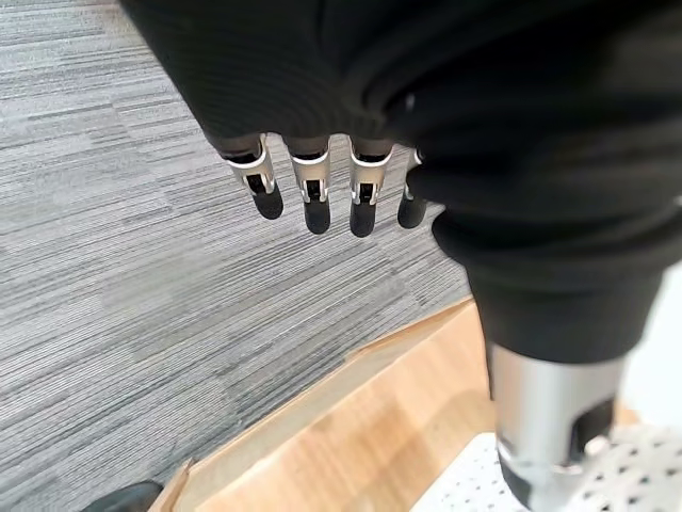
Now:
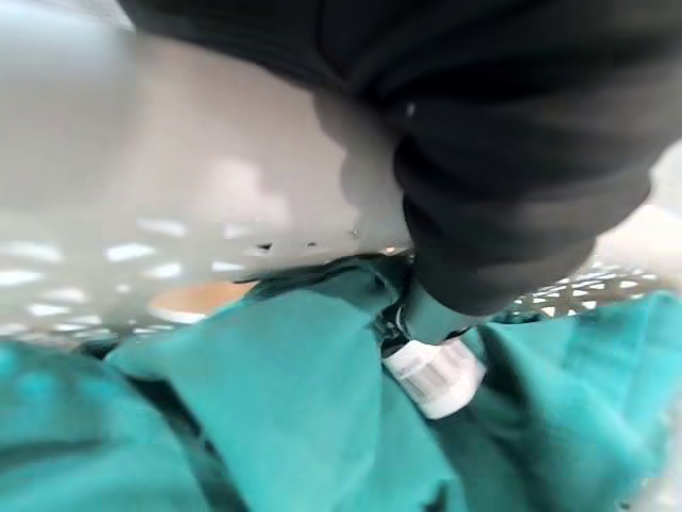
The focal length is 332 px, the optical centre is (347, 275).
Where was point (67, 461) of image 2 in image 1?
out of view
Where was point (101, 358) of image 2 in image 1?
out of view
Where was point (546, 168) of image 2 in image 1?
on the gripper
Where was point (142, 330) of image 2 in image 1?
out of view
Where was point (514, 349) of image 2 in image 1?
out of view
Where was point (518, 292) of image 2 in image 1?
on the gripper
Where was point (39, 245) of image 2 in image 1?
out of view
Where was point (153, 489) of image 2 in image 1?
out of view
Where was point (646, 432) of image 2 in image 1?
out of view
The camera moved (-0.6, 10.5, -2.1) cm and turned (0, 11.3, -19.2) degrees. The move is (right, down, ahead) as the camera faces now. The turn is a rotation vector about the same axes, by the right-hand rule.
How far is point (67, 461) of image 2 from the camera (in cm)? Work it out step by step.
In image 1: out of view, so can't triangulate
Estimated depth ≈ 8.6 cm
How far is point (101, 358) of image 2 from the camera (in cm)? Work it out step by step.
In image 1: out of view, so can't triangulate
Estimated depth ≈ 11.1 cm
